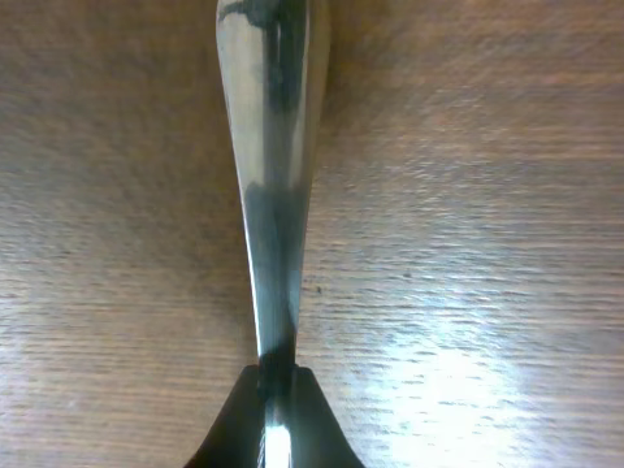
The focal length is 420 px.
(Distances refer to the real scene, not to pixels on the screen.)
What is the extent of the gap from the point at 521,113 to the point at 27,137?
0.11 m

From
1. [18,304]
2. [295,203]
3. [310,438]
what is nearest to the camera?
[310,438]

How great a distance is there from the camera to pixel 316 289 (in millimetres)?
104

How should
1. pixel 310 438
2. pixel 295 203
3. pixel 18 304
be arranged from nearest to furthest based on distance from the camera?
1. pixel 310 438
2. pixel 295 203
3. pixel 18 304

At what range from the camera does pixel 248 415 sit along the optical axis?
0.227 ft

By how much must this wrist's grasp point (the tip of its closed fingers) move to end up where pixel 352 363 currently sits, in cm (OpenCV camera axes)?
(1.9, -0.1, 1.7)

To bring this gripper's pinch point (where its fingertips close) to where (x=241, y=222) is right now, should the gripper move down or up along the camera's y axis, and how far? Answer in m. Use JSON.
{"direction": "up", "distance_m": 0.037}

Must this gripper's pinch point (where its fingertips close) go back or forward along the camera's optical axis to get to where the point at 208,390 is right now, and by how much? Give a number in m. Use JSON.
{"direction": "forward", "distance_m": 0.021}

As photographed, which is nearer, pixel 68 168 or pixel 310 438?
pixel 310 438

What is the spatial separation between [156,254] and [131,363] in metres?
0.04

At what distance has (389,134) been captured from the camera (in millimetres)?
91

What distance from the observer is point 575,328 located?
0.11 metres

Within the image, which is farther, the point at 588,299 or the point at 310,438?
the point at 588,299

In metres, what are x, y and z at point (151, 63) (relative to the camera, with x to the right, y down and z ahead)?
(-0.034, -0.036, 0.085)

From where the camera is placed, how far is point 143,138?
91mm

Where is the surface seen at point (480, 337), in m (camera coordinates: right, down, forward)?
(0.042, 0.026, 0.109)

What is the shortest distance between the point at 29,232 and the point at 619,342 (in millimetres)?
148

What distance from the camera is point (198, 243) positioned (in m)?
0.10

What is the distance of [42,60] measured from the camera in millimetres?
85

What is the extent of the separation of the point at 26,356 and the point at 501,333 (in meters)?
0.13

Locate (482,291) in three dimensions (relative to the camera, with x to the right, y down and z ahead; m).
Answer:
(0.040, 0.014, 0.104)

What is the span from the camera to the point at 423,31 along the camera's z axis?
8.4cm

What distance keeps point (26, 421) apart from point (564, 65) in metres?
0.17

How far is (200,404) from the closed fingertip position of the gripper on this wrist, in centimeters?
3.5

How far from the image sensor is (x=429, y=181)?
95 mm

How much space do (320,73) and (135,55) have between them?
3.9cm

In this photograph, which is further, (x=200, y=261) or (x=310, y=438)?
(x=200, y=261)
